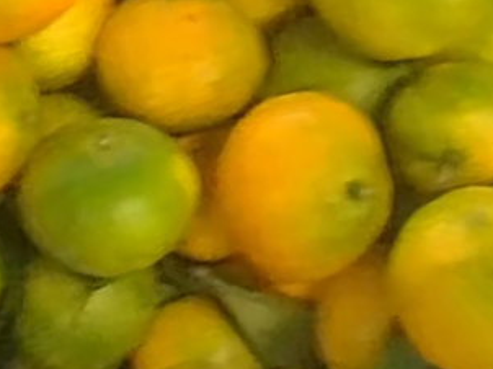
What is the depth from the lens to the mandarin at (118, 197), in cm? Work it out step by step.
Opposite edges: (15, 197), (199, 197)
Real size across the view: about 6.3 cm
Apparent size = 199 - 15 = 184 px
Focal length: about 1150 px
Distance = focal length * real size / apparent size = 1150 * 6.3 / 184 = 39.4 cm
